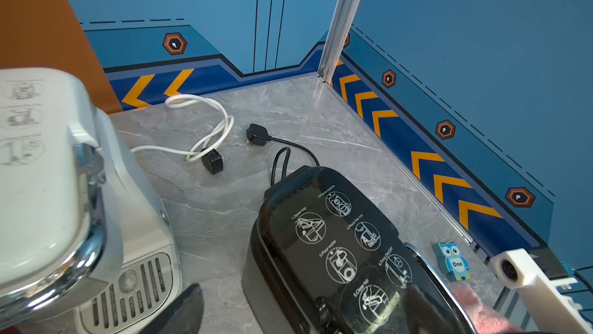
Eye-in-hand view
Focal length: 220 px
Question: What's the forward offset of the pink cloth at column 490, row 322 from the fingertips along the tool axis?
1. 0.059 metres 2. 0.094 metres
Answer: 1

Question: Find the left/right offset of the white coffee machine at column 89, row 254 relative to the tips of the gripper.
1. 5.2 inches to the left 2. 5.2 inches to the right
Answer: 1

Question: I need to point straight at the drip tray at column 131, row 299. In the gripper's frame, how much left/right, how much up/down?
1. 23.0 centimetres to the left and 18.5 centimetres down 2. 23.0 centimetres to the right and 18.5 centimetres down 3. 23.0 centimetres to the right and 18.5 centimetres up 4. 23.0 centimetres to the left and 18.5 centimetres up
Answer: 1

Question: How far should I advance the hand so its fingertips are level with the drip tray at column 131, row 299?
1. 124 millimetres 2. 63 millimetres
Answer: 1

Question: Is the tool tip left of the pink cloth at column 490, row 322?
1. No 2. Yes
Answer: 2

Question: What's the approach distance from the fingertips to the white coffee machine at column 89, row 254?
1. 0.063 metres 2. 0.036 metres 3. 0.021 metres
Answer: 2

